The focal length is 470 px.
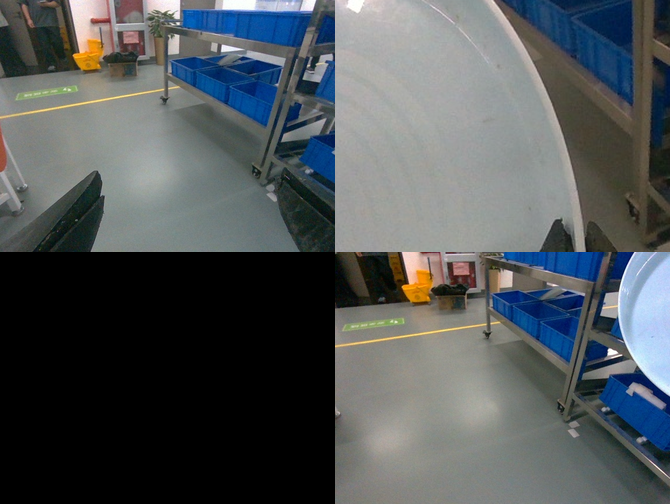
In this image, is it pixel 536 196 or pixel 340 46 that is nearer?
pixel 536 196

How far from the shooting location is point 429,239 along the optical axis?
12.0 cm

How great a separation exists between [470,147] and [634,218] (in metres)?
1.39

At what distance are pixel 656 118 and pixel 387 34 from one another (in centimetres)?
104.3

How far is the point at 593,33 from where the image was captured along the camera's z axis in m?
1.37

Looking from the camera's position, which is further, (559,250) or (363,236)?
(363,236)

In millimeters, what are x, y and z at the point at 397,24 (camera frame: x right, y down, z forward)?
(-28, -27, 126)

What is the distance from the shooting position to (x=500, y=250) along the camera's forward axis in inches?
4.29

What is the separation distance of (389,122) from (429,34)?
0.087ft

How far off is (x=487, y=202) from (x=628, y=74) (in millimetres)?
1203

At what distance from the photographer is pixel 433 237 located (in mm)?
120

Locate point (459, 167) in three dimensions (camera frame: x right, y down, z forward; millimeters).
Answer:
(-11, 10, 117)

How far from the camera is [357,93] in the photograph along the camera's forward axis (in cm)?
13.3

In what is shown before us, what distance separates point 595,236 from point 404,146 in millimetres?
60

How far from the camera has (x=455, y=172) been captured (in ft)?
0.39

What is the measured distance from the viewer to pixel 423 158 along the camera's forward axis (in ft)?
0.40

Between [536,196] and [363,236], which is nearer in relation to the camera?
[536,196]

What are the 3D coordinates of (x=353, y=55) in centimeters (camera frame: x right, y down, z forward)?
(-4.2, -2.0, 13.4)

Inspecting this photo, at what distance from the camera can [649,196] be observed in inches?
48.37

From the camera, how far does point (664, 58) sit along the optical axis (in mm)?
953

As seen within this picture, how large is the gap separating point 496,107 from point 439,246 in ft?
0.13
